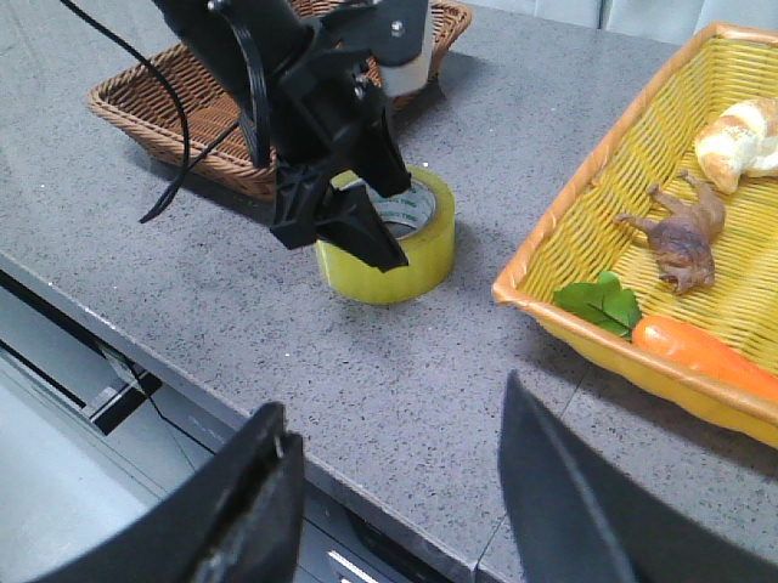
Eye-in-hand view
If the camera turned away from the carrot by mistake, from which edge of the view would the carrot leave, right or left?
1) left
2) right
Answer: 2
Which direction of camera yaw, right or left, would take the carrot farther from the middle of the image?
1) left
2) right
Answer: 1
